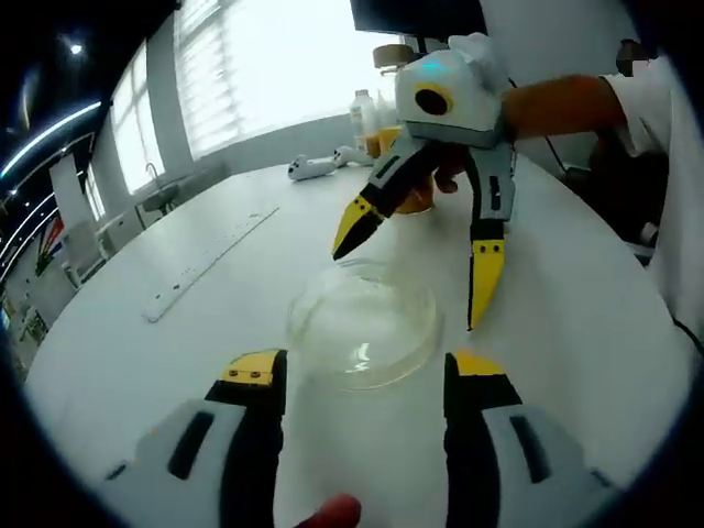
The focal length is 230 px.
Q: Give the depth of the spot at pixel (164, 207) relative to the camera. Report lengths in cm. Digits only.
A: 138.8
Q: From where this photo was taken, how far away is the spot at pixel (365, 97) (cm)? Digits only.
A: 57.7
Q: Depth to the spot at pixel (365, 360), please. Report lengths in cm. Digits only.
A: 14.8
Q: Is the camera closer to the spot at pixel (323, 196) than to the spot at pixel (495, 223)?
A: No.
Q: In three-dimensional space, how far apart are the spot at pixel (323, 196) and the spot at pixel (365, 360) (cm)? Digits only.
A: 36.2
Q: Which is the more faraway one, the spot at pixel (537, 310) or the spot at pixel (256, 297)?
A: spot at pixel (256, 297)
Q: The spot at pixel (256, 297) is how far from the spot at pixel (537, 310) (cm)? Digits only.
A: 26.3
